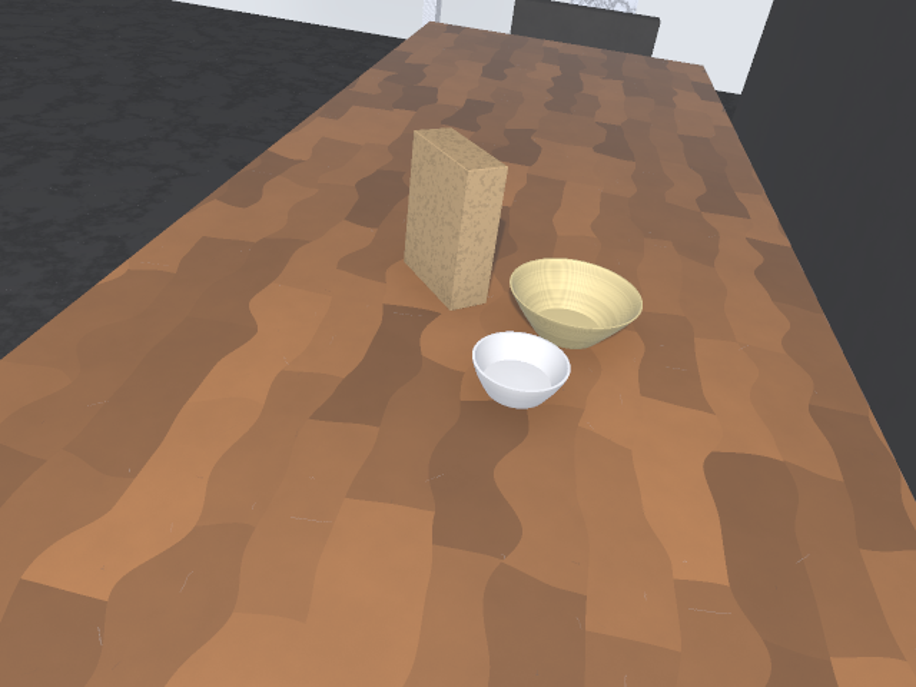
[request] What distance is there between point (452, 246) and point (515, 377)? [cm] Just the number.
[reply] 13.6
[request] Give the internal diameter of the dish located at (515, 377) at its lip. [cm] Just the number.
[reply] 7.5
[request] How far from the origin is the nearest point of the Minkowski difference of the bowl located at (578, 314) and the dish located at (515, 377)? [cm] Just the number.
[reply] 1.4
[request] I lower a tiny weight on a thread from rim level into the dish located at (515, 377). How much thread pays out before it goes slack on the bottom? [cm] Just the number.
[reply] 2.1
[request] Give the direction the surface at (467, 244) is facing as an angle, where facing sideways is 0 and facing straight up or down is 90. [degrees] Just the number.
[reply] 0
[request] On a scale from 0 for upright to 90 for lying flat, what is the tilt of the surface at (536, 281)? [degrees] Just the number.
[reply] 34
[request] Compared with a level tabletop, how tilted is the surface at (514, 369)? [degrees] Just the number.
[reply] 0
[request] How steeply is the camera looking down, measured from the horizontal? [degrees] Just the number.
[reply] 35
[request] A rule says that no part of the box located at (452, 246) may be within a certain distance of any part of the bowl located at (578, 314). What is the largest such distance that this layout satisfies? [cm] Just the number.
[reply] 2.1
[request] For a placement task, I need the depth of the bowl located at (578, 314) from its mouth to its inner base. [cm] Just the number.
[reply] 4.0
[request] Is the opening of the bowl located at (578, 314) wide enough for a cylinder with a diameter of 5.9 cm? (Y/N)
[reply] Y
